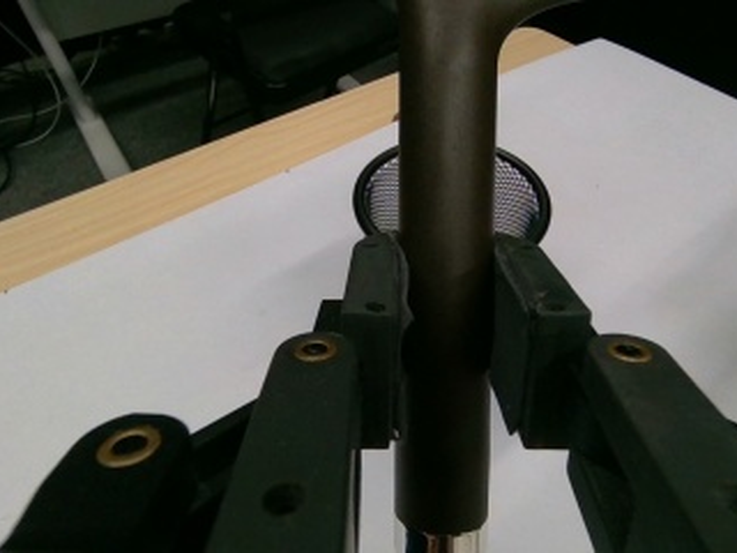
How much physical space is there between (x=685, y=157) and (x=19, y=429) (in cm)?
49.2

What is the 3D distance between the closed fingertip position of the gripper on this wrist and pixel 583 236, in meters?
0.268

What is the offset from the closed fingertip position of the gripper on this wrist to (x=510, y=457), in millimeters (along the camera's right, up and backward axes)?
(53, -84, -135)

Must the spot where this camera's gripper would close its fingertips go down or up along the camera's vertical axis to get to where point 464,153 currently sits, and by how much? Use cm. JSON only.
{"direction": "up", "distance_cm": 3.0}

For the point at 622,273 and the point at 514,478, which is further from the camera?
the point at 622,273

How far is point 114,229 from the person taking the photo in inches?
15.46

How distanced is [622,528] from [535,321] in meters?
0.030

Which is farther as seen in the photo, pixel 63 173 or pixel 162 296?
pixel 63 173

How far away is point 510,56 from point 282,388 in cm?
56.2

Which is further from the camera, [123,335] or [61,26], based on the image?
[61,26]

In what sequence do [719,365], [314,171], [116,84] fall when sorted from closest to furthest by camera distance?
[719,365] → [314,171] → [116,84]

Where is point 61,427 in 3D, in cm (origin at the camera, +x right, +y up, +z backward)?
(-15.8, -7.8, -27.0)

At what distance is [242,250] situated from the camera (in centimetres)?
34.6

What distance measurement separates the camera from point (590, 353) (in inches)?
2.78

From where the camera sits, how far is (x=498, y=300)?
0.094 meters

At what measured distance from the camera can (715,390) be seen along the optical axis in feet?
0.867

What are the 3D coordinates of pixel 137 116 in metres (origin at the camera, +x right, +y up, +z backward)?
(-0.716, 0.499, -1.617)

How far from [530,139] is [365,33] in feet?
2.442

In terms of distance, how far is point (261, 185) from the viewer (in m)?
0.388

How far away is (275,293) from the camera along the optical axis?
1.053 ft

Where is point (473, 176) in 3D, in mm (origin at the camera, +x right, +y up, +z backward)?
(20, 19, -93)

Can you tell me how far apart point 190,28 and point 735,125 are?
1028mm

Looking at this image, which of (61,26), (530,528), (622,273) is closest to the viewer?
(530,528)

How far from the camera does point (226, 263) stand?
339mm

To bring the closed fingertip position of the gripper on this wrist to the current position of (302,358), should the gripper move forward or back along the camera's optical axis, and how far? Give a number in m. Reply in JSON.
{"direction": "back", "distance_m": 0.040}

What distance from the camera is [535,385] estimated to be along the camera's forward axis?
0.258 feet

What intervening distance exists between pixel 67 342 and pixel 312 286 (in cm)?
14.3
